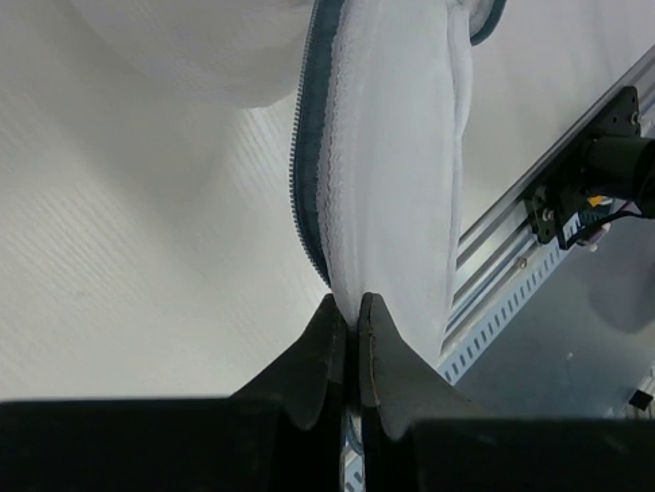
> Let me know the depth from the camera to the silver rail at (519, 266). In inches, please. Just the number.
20.3
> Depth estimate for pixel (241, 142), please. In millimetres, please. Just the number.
307
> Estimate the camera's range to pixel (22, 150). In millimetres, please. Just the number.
245
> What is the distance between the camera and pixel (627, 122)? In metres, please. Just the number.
0.554
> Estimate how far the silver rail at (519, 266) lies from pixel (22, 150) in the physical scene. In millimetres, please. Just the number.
432
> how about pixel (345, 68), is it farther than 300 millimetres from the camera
no
